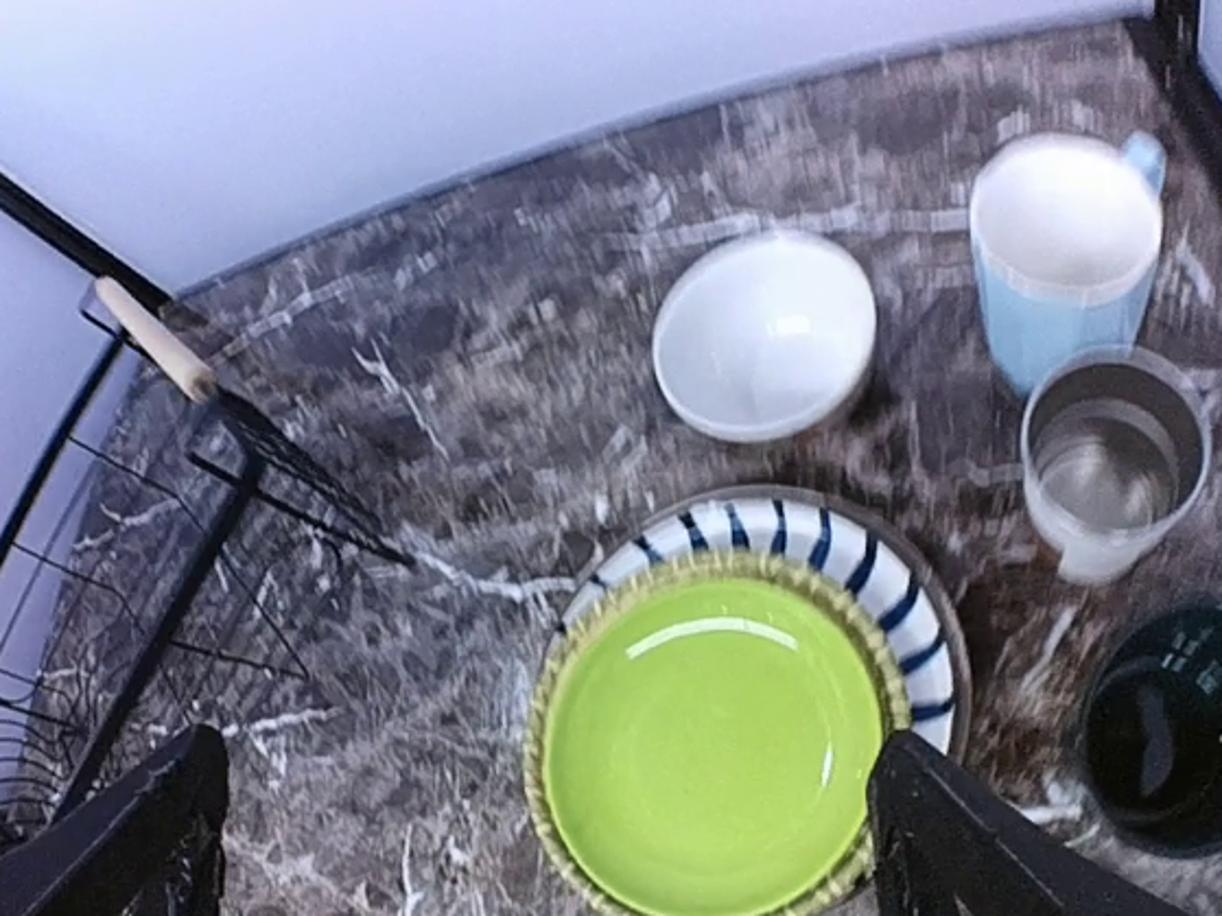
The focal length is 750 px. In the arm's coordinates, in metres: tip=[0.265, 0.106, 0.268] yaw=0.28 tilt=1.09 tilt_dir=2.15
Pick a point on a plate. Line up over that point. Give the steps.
Plate: pixel (794, 523)
Where the gripper would land: (829, 791)
Gap right in the picture ≈ -0.003 m
Gap up in the picture ≈ 0.126 m
Picture right, in the arm's axes = (cos(yaw), sin(yaw)) = (cos(0.28), sin(0.28)) = (0.961, 0.276)
Picture up, in the arm's axes = (-sin(yaw), cos(yaw)) = (-0.276, 0.961)
Move = gap right * picture right + gap up * picture up = -0.003 * (0.961, 0.276) + 0.126 * (-0.276, 0.961) = (-0.038, 0.120) m
Goal = tip + move = (0.265, 0.106) + (-0.038, 0.120) = (0.227, 0.226) m
Distance to move = sqrt((-0.038)^2 + 0.120^2) = 0.126 m
Lined up to begin with (within 0.02 m)? 0.126 >= 0.02, so no
